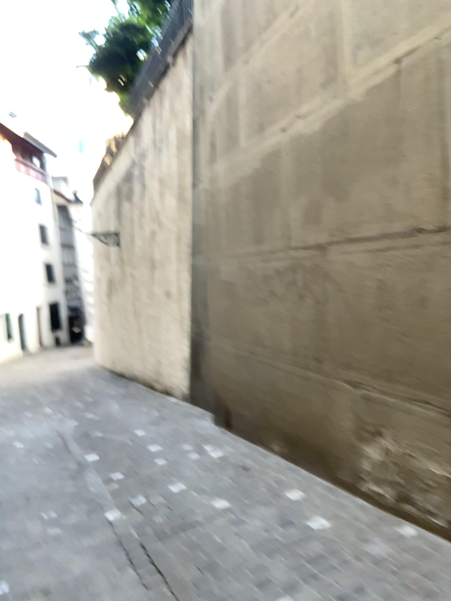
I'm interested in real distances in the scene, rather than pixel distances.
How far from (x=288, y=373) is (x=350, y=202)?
166cm

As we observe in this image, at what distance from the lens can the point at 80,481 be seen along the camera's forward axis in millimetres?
4469

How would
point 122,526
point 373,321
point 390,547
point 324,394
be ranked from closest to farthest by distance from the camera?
1. point 390,547
2. point 373,321
3. point 122,526
4. point 324,394

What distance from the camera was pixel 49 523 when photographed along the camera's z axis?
352 centimetres

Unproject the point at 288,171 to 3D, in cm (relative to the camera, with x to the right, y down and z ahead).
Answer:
(51, -98, 401)

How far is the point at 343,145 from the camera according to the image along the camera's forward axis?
3260mm

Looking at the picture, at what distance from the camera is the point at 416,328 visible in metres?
2.73

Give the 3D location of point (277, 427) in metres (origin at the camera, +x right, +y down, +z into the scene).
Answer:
(0.48, 1.21, 4.56)

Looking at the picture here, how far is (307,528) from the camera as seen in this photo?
2.91m

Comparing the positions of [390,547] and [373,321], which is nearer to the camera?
[390,547]

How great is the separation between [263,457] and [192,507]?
43.9 inches

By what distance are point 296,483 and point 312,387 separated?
2.35ft

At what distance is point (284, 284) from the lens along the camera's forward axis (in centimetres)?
424

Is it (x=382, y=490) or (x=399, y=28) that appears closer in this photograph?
(x=399, y=28)

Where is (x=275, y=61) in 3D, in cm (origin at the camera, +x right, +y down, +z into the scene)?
(41, -192, 414)

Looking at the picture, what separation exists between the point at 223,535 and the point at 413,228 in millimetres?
2081

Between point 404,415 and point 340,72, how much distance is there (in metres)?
2.17

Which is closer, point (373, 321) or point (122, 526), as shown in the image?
point (373, 321)

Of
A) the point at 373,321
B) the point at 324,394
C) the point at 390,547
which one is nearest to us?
the point at 390,547

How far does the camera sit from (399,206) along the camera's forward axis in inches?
110

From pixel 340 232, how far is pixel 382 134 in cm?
72

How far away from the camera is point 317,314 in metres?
3.76

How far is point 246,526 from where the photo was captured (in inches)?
121
